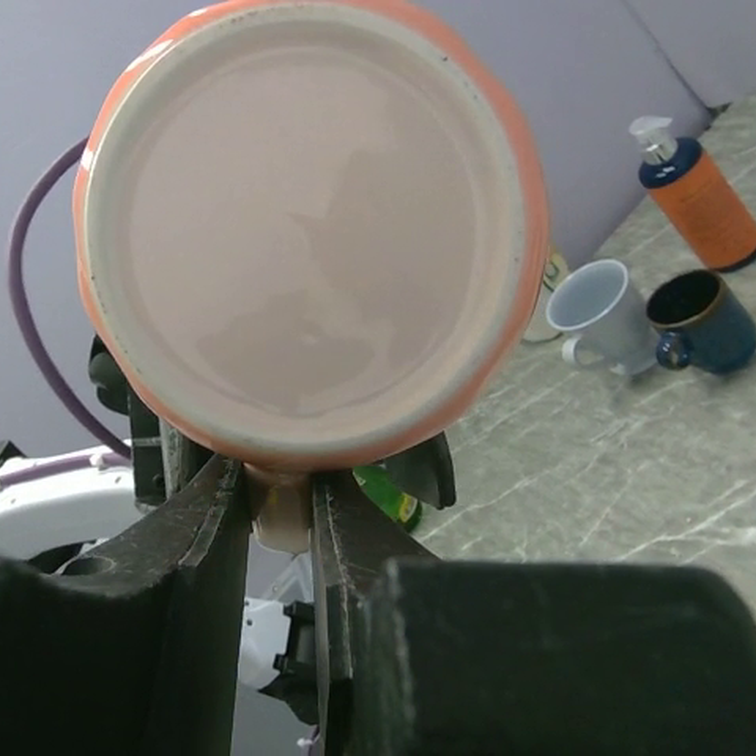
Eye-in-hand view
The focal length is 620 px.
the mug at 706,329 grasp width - 7.1 centimetres
